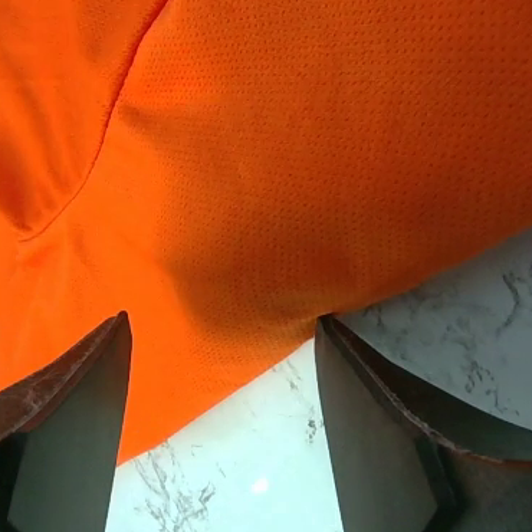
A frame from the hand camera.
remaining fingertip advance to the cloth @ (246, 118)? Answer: 27 millimeters.
